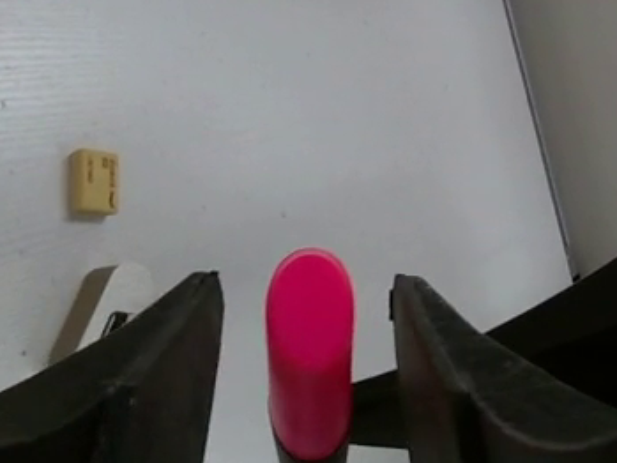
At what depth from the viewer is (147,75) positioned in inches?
16.12

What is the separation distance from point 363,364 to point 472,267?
18.8 cm

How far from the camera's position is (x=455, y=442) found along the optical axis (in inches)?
3.19

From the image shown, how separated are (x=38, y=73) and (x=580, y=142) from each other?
67.2 centimetres

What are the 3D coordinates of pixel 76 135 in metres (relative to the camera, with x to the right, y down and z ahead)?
(-0.123, -0.051, 0.371)

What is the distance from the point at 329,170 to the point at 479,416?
1.480 feet

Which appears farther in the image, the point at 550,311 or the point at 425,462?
the point at 550,311

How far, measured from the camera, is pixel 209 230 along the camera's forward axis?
1.403 feet

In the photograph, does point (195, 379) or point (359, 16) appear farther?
point (359, 16)

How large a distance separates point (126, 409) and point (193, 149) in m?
0.353

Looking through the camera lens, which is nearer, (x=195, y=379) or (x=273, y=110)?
(x=195, y=379)

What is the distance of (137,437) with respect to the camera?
3.60 inches

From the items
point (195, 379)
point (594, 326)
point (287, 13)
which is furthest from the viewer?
point (287, 13)

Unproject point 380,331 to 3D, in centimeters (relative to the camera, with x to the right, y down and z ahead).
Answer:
(5.6, 7.7, 53.5)

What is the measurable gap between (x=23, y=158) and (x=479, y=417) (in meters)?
0.324

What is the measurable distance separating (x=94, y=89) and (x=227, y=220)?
0.113m

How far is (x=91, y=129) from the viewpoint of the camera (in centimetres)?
37.7

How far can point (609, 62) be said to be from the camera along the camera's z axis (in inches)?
31.07

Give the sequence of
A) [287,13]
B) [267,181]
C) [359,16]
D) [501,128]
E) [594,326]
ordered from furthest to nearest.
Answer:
1. [501,128]
2. [359,16]
3. [287,13]
4. [267,181]
5. [594,326]

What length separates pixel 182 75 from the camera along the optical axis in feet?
1.406

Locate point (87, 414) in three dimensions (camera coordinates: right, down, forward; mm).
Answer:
(-24, 20, 76)

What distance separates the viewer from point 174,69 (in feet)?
1.392

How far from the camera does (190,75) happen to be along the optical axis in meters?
0.433
